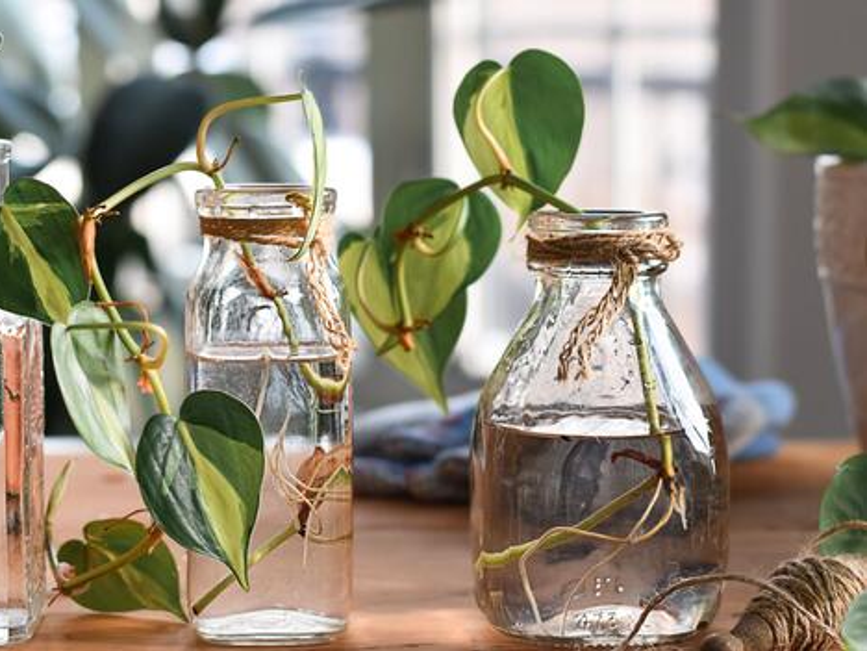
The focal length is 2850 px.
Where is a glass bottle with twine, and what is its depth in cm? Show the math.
Pixel: (293, 407)
Edges: (263, 188), (289, 640)
Span in pixels = √((289 − 263)² + (640 − 188)²) = 453 px
Actual span ≈ 14.1 cm
Depth = focal length × actual span ÷ span in pixels = 2850 × 14.1 ÷ 453 = 88.7 cm
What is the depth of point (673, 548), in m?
0.872
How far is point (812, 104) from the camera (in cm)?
105.7
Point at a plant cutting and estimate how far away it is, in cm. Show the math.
Pixel: (551, 368)
Edges: (467, 73), (645, 635)
Span in pixels = √((645 − 467)² + (635 − 73)²) = 590 px
Actual span ≈ 18.2 cm
Depth = focal length × actual span ÷ span in pixels = 2850 × 18.2 ÷ 590 = 87.9 cm
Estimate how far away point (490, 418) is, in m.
0.889
